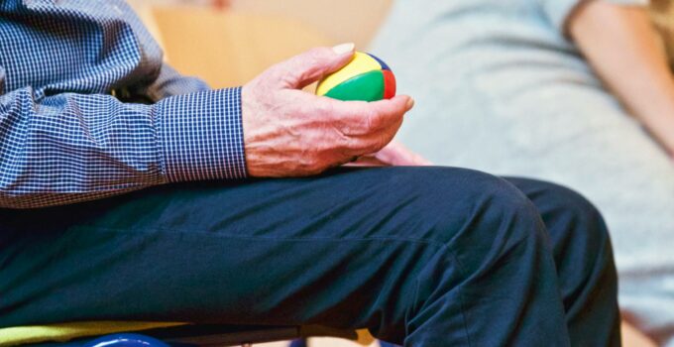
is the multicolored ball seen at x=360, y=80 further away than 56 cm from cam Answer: Yes.
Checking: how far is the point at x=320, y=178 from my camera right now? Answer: 103.5 cm.
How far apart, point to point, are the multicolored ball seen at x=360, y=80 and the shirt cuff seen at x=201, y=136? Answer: 14.2 cm.
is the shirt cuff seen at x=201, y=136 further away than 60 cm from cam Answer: Yes.
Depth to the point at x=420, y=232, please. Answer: 98.5 cm.
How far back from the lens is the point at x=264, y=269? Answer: 100.5 cm.
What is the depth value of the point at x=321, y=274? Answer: 99.8 cm.
